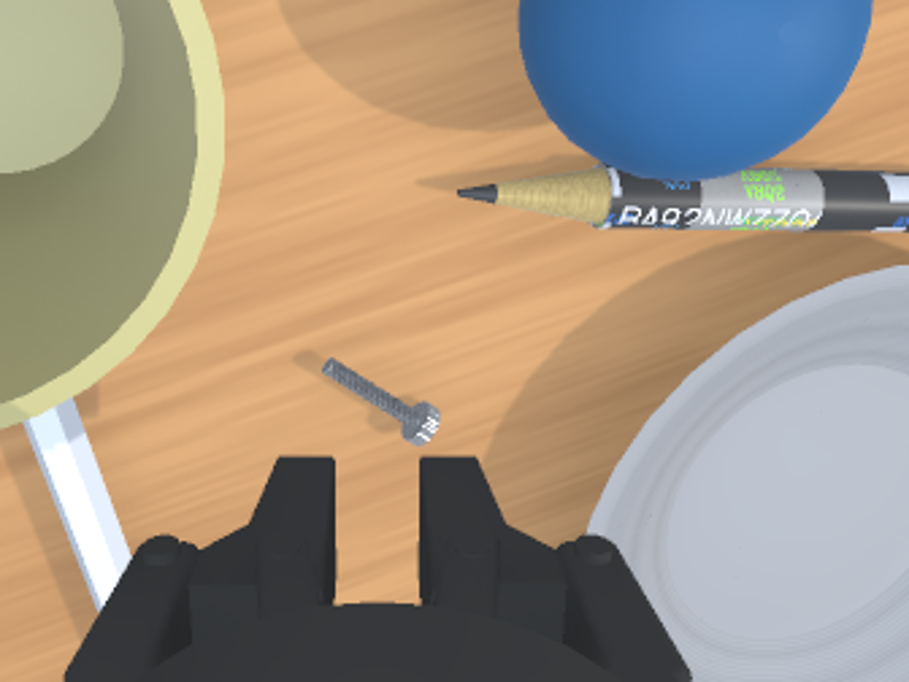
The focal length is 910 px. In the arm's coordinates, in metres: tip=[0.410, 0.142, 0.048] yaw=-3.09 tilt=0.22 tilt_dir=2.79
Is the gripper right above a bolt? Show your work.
Bolt: at (390, 404)
Where the gripper would land: (323, 363)
Offset right in the picture ≈ 0.014 m
Offset up in the picture ≈ -0.008 m
Picture right, in the arm's axes = (cos(yaw), sin(yaw)) = (cos(-3.09), sin(-3.09)) = (-0.999, -0.052)
Picture up, in the arm's axes = (-sin(yaw), cos(yaw)) = (0.052, -0.999)
Move = offset right · picture right + offset up · picture up = 0.014 · (-0.999, -0.052) + (-0.008) · (0.052, -0.999) = (-0.014, 0.007) m
Goal = tip + move = (0.410, 0.142) + (-0.014, 0.007) = (0.396, 0.149) m
Distance to move = √((-0.014)² + 0.007²) = 0.016 m
Lined up (within 0.02 m)? 0.016 < 0.02, so yes
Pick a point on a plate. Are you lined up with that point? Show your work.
Plate: at (869, 502)
Where the gripper would land: (323, 363)
Offset right in the picture ≈ 0.143 m
Offset up in the picture ≈ -0.053 m
Picture right, in the arm's axes = (cos(yaw), sin(yaw)) = (cos(-3.09), sin(-3.09)) = (-0.999, -0.052)
Picture up, in the arm's axes = (-sin(yaw), cos(yaw)) = (0.052, -0.999)
Move = offset right · picture right + offset up · picture up = 0.143 · (-0.999, -0.052) + (-0.053) · (0.052, -0.999) = (-0.146, 0.046) m
Goal = tip + move = (0.410, 0.142) + (-0.146, 0.046) = (0.264, 0.188) m
Distance to move = √((-0.146)² + 0.046²) = 0.153 m
Lined up (within 0.02 m)? 0.153 ≥ 0.02, so no
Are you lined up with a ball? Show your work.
Ball: at (696, 6)
Where the gripper would land: (323, 363)
Offset right in the picture ≈ 0.048 m
Offset up in the picture ≈ 0.078 m
Picture right, in the arm's axes = (cos(yaw), sin(yaw)) = (cos(-3.09), sin(-3.09)) = (-0.999, -0.052)
Picture up, in the arm's axes = (-sin(yaw), cos(yaw)) = (0.052, -0.999)
Move = offset right · picture right + offset up · picture up = 0.048 · (-0.999, -0.052) + 0.078 · (0.052, -0.999) = (-0.044, -0.080) m
Goal = tip + move = (0.410, 0.142) + (-0.044, -0.080) = (0.366, 0.062) m
Distance to move = √((-0.044)² + (-0.080)²) = 0.091 m
Lined up (within 0.02 m)? 0.091 ≥ 0.02, so no
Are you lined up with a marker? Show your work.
Marker: at (775, 201)
Where the gripper would land: (323, 363)
Offset right in the picture ≈ 0.095 m
Offset up in the picture ≈ 0.034 m
Picture right, in the arm's axes = (cos(yaw), sin(yaw)) = (cos(-3.09), sin(-3.09)) = (-0.999, -0.052)
Picture up, in the arm's axes = (-sin(yaw), cos(yaw)) = (0.052, -0.999)
Move = offset right · picture right + offset up · picture up = 0.095 · (-0.999, -0.052) + 0.034 · (0.052, -0.999) = (-0.093, -0.039) m
Goal = tip + move = (0.410, 0.142) + (-0.093, -0.039) = (0.317, 0.103) m
Distance to move = √((-0.093)² + (-0.039)²) = 0.101 m
Lined up (within 0.02 m)? 0.101 ≥ 0.02, so no
